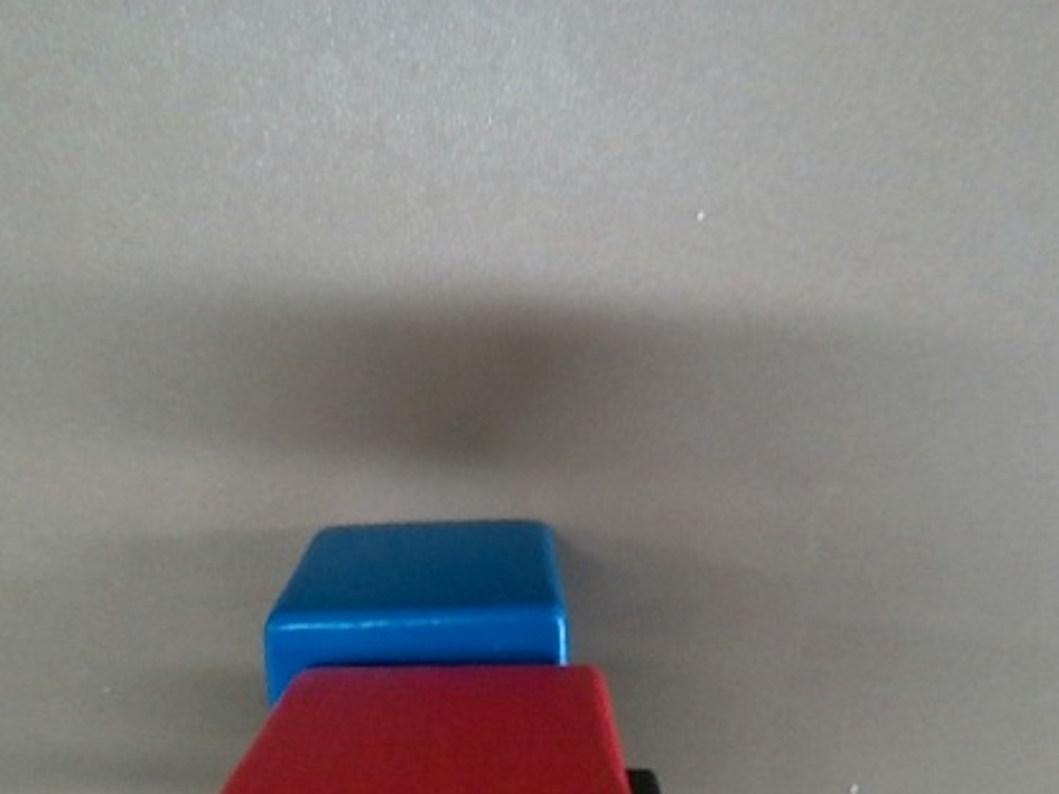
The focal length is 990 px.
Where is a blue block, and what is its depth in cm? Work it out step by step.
Location: (406, 591)
Edges: (267, 620), (557, 580)
Span in the image = √((557 - 267)² + (620 - 580)²) = 293 px
Actual span ≈ 5.0 cm
Depth = focal length × actual span / span in the image = 990 × 5.0 / 293 = 16.9 cm
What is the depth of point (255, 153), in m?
0.188
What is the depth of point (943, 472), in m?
0.208
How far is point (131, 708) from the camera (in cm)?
21.4
